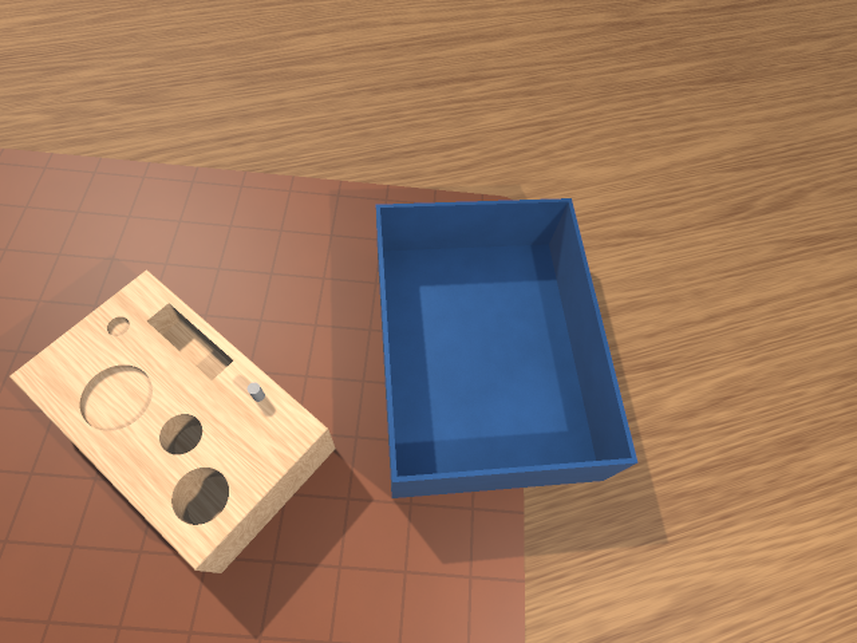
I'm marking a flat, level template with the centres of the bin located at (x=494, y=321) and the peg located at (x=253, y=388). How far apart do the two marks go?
5.8 inches
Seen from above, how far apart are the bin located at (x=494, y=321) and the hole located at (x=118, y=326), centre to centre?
9.0 inches
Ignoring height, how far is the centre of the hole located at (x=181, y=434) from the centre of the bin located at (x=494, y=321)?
7.6 inches
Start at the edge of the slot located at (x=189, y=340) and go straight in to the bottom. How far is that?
0.9 inches
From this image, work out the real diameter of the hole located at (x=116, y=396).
1.5 inches
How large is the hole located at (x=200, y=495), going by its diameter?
1.2 inches
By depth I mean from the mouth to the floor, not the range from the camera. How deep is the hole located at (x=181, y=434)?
1.0 inches
